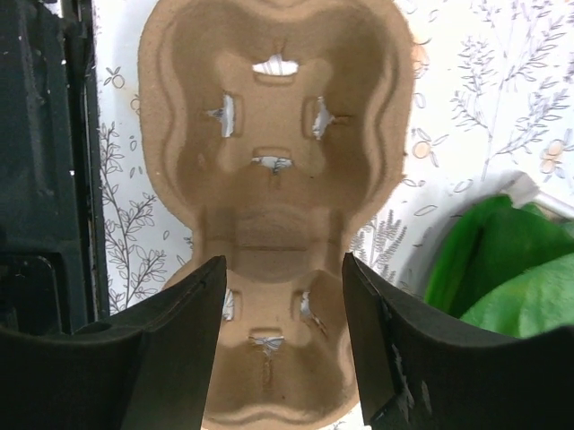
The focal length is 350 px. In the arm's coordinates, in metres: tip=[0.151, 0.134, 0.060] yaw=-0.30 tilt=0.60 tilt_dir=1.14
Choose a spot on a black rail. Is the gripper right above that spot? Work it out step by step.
Black rail: pixel (36, 161)
Going straight down, the gripper lands at: (283, 259)
Gap right in the picture: about -0.125 m
Gap up in the picture: about 0.039 m
Picture right, in the arm's axes = (cos(yaw), sin(yaw)) = (cos(-0.30), sin(-0.30)) = (0.955, -0.296)
Picture up, in the arm's axes = (-sin(yaw), cos(yaw)) = (0.296, 0.955)
Move = gap right * picture right + gap up * picture up = -0.125 * (0.955, -0.296) + 0.039 * (0.296, 0.955) = (-0.108, 0.074) m
Goal = tip + move = (0.151, 0.134) + (-0.108, 0.074) = (0.043, 0.208) m
Length of the move = sqrt((-0.108)^2 + 0.074^2) = 0.131 m
Lined up (within 0.02 m)? 0.131 >= 0.02, so no
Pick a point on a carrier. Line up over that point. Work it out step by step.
Carrier: pixel (278, 134)
Going straight down, the gripper lands at: (283, 259)
Gap right in the picture: about 0.001 m
Gap up in the picture: about 0.052 m
Picture right, in the arm's axes = (cos(yaw), sin(yaw)) = (cos(-0.30), sin(-0.30)) = (0.955, -0.296)
Picture up, in the arm's axes = (-sin(yaw), cos(yaw)) = (0.296, 0.955)
Move = gap right * picture right + gap up * picture up = 0.001 * (0.955, -0.296) + 0.052 * (0.296, 0.955) = (0.016, 0.049) m
Goal = tip + move = (0.151, 0.134) + (0.016, 0.049) = (0.167, 0.183) m
Length of the move = sqrt(0.016^2 + 0.049^2) = 0.052 m
Already lined up (within 0.02 m)? 0.052 >= 0.02, so no
